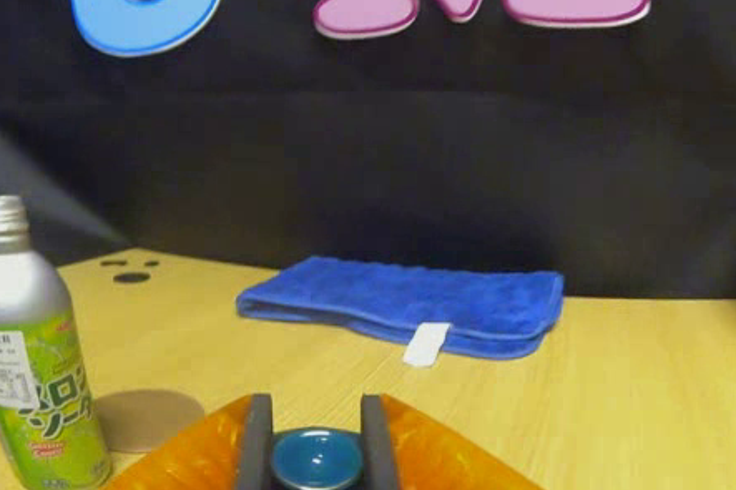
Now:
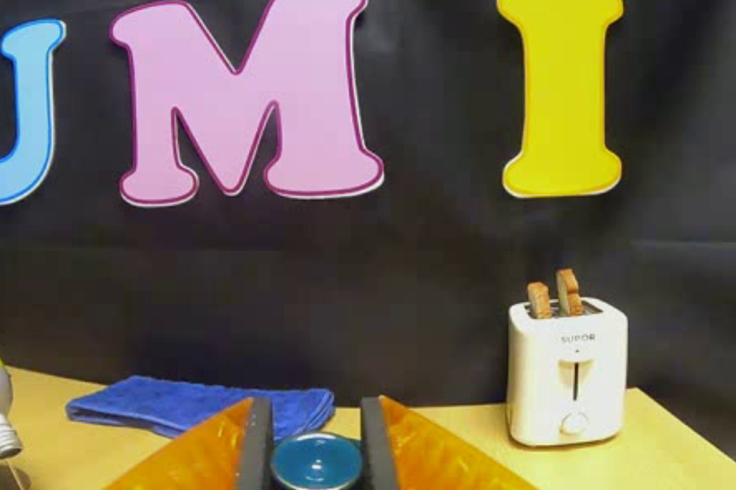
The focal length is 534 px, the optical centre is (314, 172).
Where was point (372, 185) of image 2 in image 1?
[636, 14]
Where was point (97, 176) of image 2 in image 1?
[283, 6]
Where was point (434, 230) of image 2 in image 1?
[694, 79]
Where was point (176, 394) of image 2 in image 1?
[371, 279]
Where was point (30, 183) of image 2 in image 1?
[195, 21]
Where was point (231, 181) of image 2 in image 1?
[461, 4]
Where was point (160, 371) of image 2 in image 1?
[350, 249]
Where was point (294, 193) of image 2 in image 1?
[542, 20]
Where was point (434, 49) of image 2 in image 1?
out of view
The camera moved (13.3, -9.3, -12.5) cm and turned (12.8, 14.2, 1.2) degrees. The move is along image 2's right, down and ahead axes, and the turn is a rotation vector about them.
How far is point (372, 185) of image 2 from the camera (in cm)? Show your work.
Match in image 1: (636, 14)
Lens distortion: too large to triangulate
Depth by eye ≈ 69.9 cm
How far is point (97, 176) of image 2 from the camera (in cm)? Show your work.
Match in image 1: (283, 6)
Lens distortion: too large to triangulate
Depth by eye ≈ 78.5 cm
